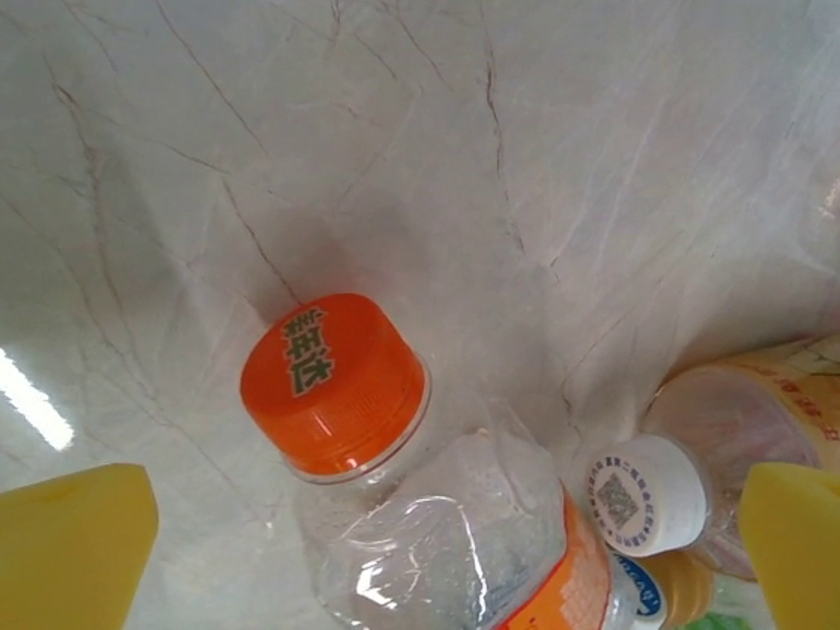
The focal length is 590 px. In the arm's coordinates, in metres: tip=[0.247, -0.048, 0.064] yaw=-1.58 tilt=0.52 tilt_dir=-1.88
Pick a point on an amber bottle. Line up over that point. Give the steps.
Amber bottle: pixel (812, 406)
Going straight down, the gripper lands at: (407, 432)
Gap right in the picture ≈ 0.122 m
Gap up in the picture ≈ -0.048 m (as if seen from straight overhead; perspective puts the point's pixel above the landing spot)
Picture right, in the arm's axes = (cos(yaw), sin(yaw)) = (cos(-1.58), sin(-1.58)) = (-0.009, -1.000)
Picture up, in the arm's axes = (-sin(yaw), cos(yaw)) = (1.000, -0.009)
Move = gap right * picture right + gap up * picture up = 0.122 * (-0.009, -1.000) + (-0.048) * (1.000, -0.009) = (-0.049, -0.122) m
Target = tip + move = (0.247, -0.048) + (-0.049, -0.122) = (0.198, -0.170) m
Length of the move = sqrt((-0.049)^2 + (-0.122)^2) = 0.131 m
Lined up before the move (within 0.02 m)? 0.131 >= 0.02, so no
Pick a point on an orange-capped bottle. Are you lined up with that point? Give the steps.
Orange-capped bottle: pixel (421, 525)
Going straight down, the gripper lands at: (407, 432)
Gap right in the picture ≈ 0.000 m
Gap up in the picture ≈ -0.022 m
Picture right, in the arm's axes = (cos(yaw), sin(yaw)) = (cos(-1.58), sin(-1.58)) = (-0.009, -1.000)
Picture up, in the arm's axes = (-sin(yaw), cos(yaw)) = (1.000, -0.009)
Move = gap right * picture right + gap up * picture up = 0.000 * (-0.009, -1.000) + (-0.022) * (1.000, -0.009) = (-0.022, 0.000) m
Target = tip + move = (0.247, -0.048) + (-0.022, 0.000) = (0.225, -0.048) m
Length of the move = sqrt((-0.022)^2 + 0.000^2) = 0.022 m
Lined up (within 0.02 m)? 0.022 >= 0.02, so no
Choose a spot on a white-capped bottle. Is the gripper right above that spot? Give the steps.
White-capped bottle: pixel (645, 493)
Going straight down, the gripper lands at: (407, 432)
Gap right in the picture ≈ 0.063 m
Gap up in the picture ≈ -0.053 m
Picture right, in the arm's axes = (cos(yaw), sin(yaw)) = (cos(-1.58), sin(-1.58)) = (-0.009, -1.000)
Picture up, in the arm's axes = (-sin(yaw), cos(yaw)) = (1.000, -0.009)
Move = gap right * picture right + gap up * picture up = 0.063 * (-0.009, -1.000) + (-0.053) * (1.000, -0.009) = (-0.054, -0.063) m
Target = tip + move = (0.247, -0.048) + (-0.054, -0.063) = (0.193, -0.111) m
Length of the move = sqrt((-0.054)^2 + (-0.063)^2) = 0.083 m
Lined up (within 0.02 m)? 0.083 >= 0.02, so no
